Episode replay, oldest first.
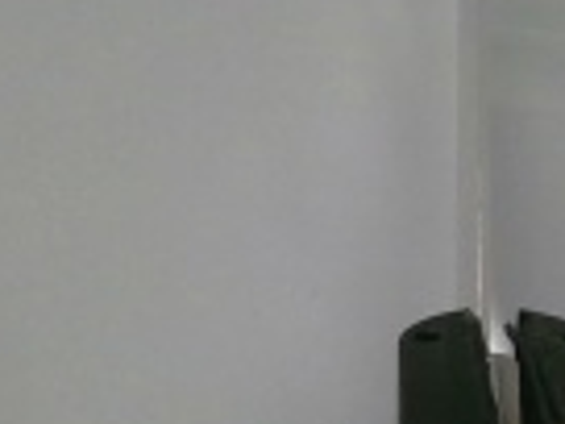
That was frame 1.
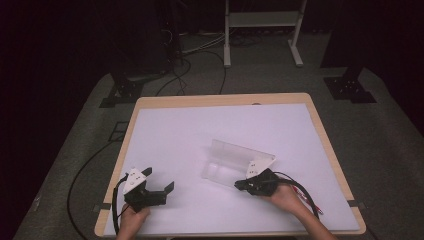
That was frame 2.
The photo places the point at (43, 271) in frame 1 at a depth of 6.0 inches.
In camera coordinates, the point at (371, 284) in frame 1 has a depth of 5.6 inches.
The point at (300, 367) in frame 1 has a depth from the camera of 5.4 inches.
